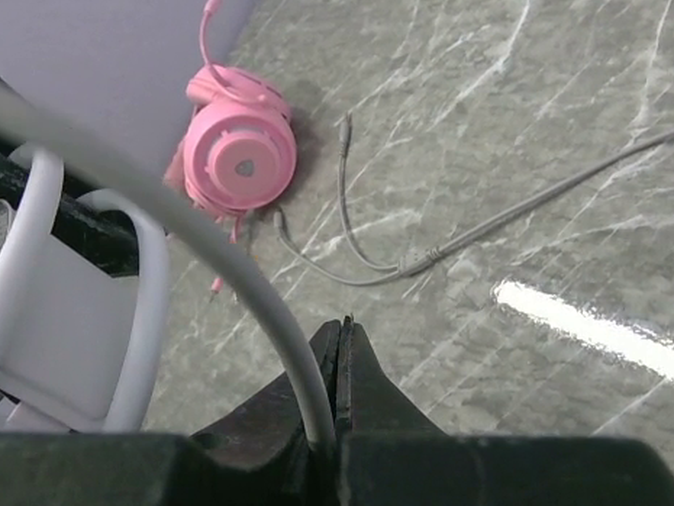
depth at the spot at (566, 164): 0.357 metres
depth at the spot at (267, 416): 0.085 metres
depth at the spot at (139, 154): 0.779 metres
depth at the spot at (480, 216): 0.390 metres
depth at the spot at (122, 86): 0.742 metres
depth at the spot at (516, 234): 0.364 metres
the spot at (637, 154) camera range: 0.326 metres
direct distance the spot at (267, 416)–the spot at (139, 154): 0.756 metres
